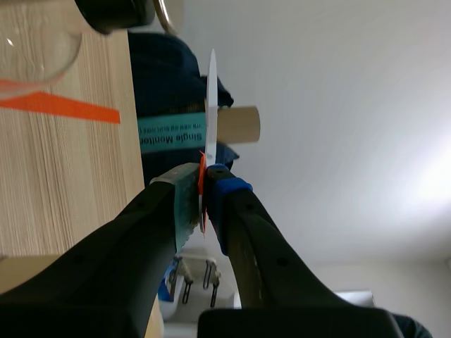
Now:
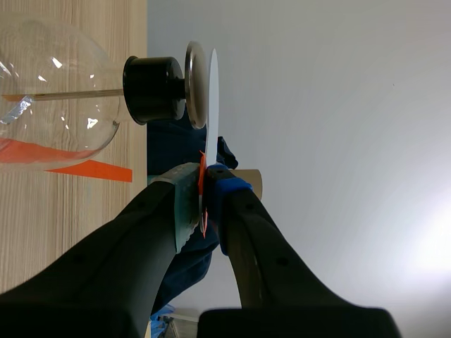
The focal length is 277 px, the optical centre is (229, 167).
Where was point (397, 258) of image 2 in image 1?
[396, 192]
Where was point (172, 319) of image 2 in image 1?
[181, 258]
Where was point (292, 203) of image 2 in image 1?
[293, 142]
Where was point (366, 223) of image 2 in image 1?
[368, 159]
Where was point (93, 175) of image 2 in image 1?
[73, 115]
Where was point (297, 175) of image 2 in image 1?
[297, 113]
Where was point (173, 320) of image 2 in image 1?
[182, 258]
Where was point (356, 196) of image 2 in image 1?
[358, 131]
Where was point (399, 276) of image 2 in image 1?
[398, 208]
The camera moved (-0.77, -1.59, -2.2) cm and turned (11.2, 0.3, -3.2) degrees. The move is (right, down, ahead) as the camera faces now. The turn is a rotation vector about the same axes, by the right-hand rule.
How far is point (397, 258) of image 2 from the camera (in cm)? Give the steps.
Same point in image 1: (396, 192)
Lens distortion: small
Corrected for the turn = (396, 192) rotated by (-11.2, -0.3, 3.2) degrees = (398, 258)
Parallax in x = 398 − 397 = 1 px, too small to triangulate
Depth by eye ≈ 143.0 cm
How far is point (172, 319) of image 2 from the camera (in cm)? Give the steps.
Same point in image 1: (181, 258)
Lens distortion: small
Corrected for the turn = (181, 258) rotated by (-11.2, -0.3, 3.2) degrees = (168, 320)
Parallax in x = 168 − 172 = -4 px, too small to triangulate
Depth by eye ≈ 182.2 cm
